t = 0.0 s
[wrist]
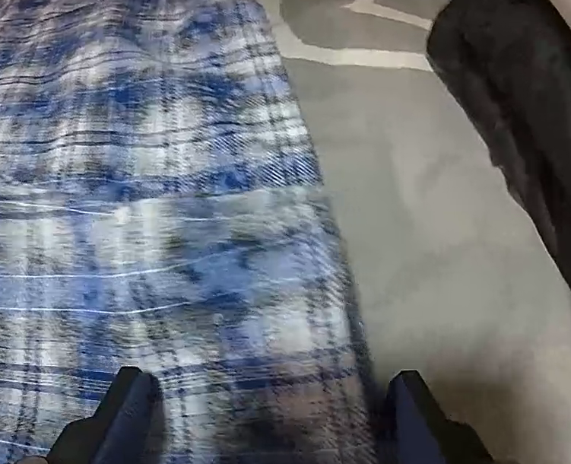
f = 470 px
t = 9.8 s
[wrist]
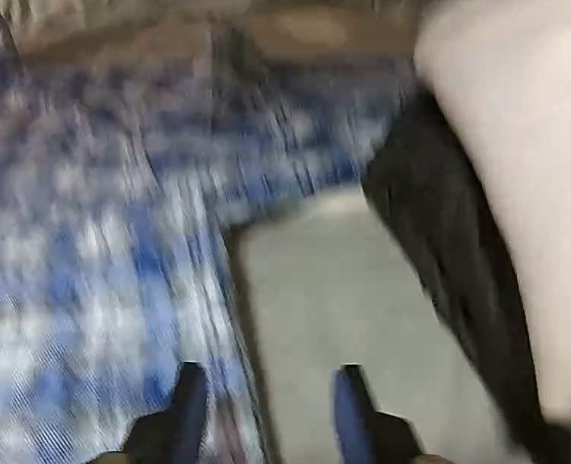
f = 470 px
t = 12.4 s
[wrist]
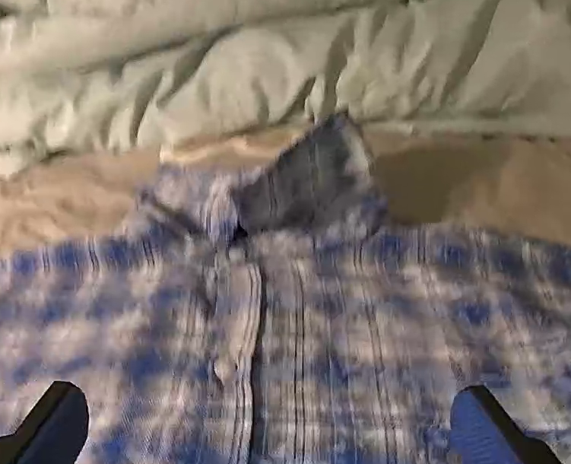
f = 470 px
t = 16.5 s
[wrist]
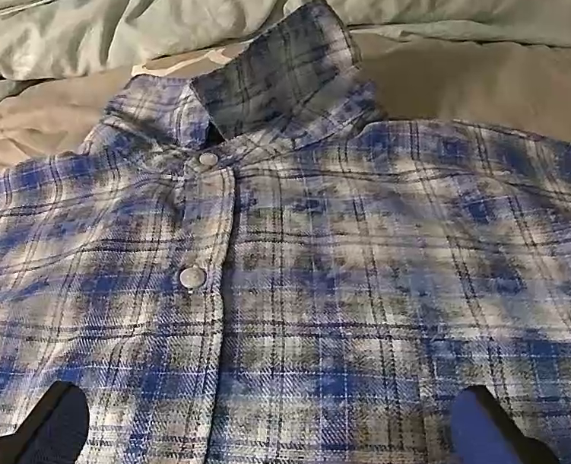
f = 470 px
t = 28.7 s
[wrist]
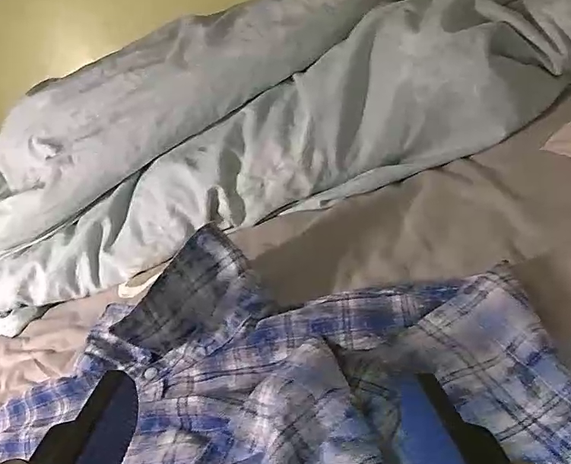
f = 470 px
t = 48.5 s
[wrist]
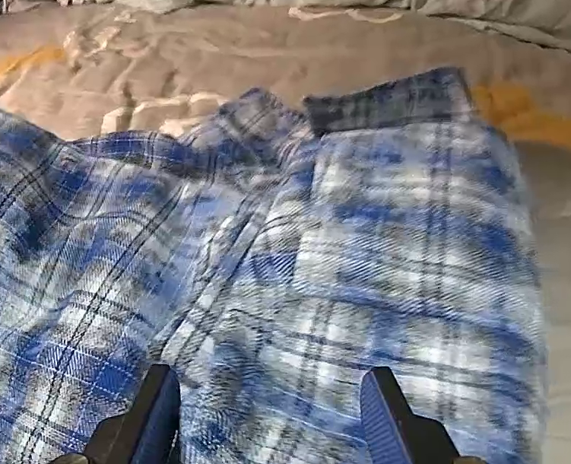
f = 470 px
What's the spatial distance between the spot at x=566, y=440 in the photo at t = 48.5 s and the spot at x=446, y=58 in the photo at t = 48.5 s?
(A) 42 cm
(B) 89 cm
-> A
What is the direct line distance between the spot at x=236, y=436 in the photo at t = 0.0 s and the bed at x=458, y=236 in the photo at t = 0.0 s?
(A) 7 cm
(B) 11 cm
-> B
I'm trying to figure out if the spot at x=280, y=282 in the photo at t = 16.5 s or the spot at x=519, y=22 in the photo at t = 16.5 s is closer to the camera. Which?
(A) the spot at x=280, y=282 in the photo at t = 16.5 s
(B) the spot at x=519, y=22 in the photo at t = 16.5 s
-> A
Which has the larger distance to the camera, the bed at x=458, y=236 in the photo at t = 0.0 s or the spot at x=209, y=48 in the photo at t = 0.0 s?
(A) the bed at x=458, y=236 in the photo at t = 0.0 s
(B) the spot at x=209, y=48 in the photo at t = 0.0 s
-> B
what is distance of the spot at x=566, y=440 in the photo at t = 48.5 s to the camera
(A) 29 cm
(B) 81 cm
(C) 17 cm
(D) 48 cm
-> C
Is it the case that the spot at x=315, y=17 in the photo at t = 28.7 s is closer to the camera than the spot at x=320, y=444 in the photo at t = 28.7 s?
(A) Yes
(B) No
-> B
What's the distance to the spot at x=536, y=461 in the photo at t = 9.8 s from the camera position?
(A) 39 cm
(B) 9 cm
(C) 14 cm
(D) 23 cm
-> C
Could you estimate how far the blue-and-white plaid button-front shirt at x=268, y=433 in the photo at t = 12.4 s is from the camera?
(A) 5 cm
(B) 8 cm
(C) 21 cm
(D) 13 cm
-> C
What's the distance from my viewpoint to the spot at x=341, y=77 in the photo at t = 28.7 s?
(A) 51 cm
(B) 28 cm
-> A
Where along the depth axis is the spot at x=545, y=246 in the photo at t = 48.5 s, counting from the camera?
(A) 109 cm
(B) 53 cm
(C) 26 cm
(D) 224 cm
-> C
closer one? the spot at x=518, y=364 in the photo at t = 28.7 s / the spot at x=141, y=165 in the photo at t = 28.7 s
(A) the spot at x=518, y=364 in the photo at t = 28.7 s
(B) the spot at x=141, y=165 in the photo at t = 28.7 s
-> A
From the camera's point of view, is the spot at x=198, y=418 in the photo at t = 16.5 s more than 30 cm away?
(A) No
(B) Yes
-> A
